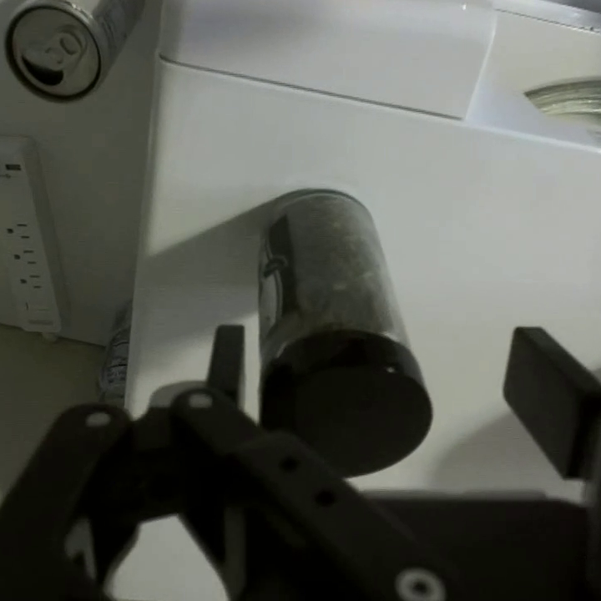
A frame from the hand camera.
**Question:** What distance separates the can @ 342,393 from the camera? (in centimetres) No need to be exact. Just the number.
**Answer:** 15

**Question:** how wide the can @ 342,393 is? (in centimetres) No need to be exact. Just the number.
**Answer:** 4

